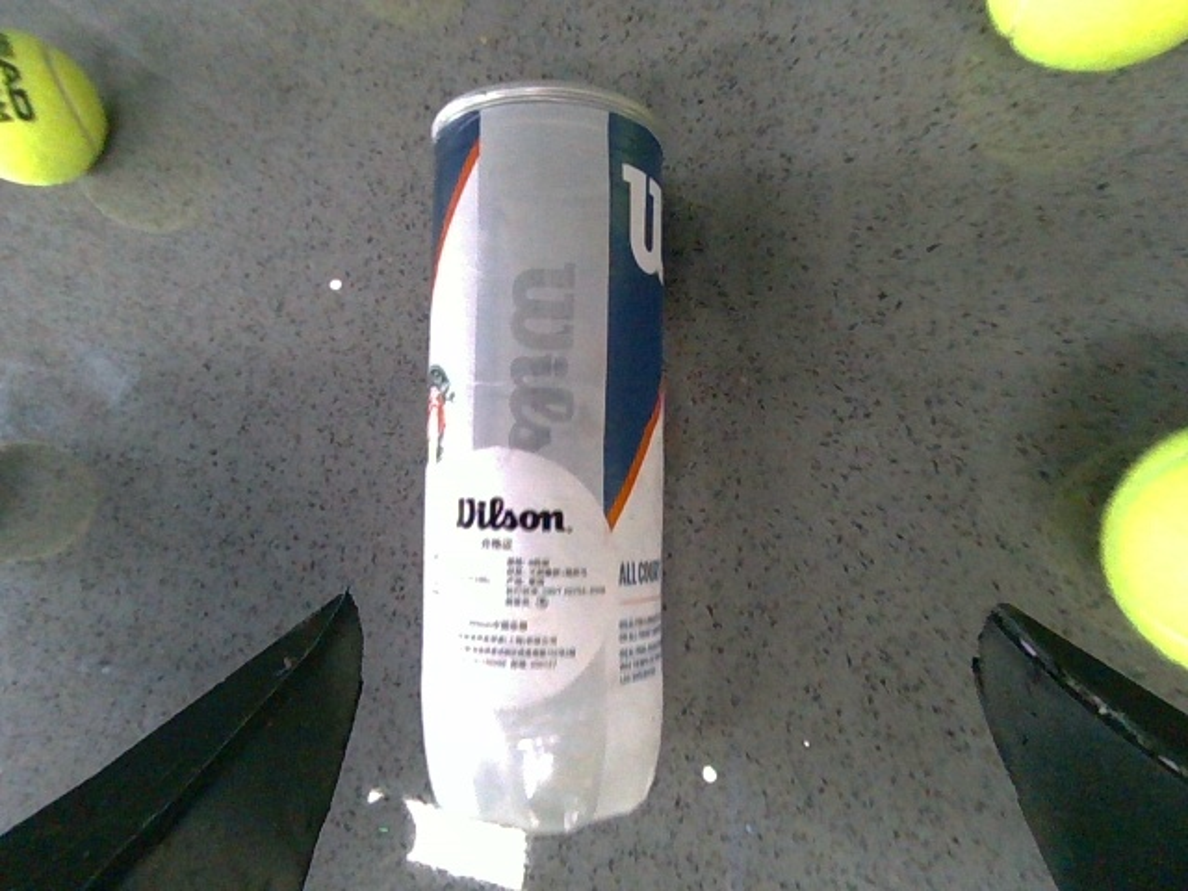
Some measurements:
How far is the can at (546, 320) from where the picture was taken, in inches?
8.0 in
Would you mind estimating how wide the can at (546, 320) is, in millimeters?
69 mm
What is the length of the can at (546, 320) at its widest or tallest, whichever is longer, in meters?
0.205 m
